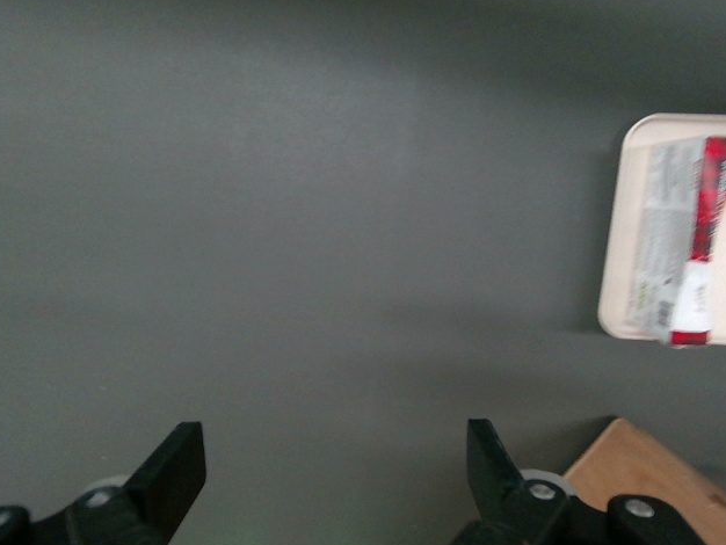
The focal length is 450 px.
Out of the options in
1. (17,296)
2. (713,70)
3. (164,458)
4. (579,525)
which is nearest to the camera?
(579,525)

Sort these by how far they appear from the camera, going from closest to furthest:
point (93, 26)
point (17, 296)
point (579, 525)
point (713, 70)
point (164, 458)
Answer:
point (579, 525) < point (164, 458) < point (713, 70) < point (93, 26) < point (17, 296)

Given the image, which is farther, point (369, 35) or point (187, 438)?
point (369, 35)

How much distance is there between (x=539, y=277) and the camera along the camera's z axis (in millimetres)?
560

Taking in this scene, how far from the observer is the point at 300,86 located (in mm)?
544

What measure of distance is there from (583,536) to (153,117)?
2.021ft

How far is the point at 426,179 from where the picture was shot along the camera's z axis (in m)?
0.55

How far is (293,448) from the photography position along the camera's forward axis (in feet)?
2.07

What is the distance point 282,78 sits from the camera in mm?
544

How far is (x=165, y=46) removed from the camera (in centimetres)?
54.9

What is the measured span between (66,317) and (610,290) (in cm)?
72.5

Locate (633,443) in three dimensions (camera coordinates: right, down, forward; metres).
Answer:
(0.326, 0.206, 0.532)

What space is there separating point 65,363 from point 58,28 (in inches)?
17.29

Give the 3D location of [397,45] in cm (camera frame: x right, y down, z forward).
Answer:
(4.0, -26.4, 52.7)

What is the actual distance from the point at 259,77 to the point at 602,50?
0.40m

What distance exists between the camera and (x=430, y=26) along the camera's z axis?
52.0 cm

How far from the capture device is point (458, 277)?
56.8 centimetres

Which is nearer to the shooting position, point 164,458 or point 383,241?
point 164,458

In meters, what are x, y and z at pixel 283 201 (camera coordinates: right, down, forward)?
(-0.100, -0.090, 0.570)

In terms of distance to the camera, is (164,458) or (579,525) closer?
(579,525)

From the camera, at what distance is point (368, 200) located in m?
0.56

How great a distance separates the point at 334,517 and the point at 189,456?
592 mm

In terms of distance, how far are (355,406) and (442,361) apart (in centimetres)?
13.4
